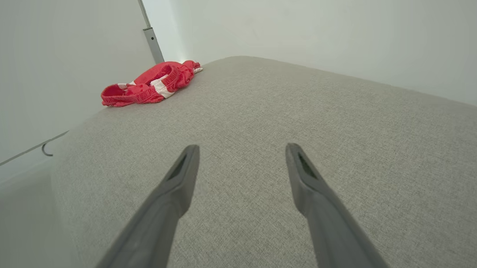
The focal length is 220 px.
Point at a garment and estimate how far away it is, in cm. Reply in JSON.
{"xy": [168, 77], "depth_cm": 39.5}
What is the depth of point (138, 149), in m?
0.30
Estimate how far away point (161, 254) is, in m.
0.07
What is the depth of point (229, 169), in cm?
23.4
